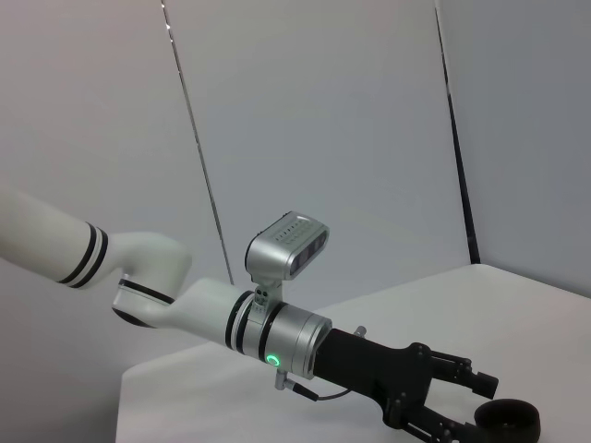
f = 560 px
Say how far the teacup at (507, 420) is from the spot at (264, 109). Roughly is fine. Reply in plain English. A string stretched from the teacup at (507, 420) to the spot at (264, 109) would measure 20 inches.
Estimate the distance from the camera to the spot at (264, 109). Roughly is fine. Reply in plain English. In camera coordinates, the spot at (264, 109) has a depth of 31 inches.
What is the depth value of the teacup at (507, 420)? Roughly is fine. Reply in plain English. Seen from the camera, the teacup at (507, 420) lies at a depth of 18 inches.
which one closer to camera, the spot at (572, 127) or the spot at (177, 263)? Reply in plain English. In the depth comparison of the spot at (572, 127) and the spot at (177, 263), the closer one is the spot at (177, 263).
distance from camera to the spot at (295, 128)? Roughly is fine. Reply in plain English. From the viewpoint of this photo, the spot at (295, 128) is 32 inches away.
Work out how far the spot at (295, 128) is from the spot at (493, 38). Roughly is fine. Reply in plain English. The distance separating the spot at (295, 128) and the spot at (493, 38) is roughly 11 inches.
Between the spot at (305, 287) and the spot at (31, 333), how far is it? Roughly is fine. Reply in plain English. Going straight from the spot at (31, 333) to the spot at (305, 287) covers 15 inches.
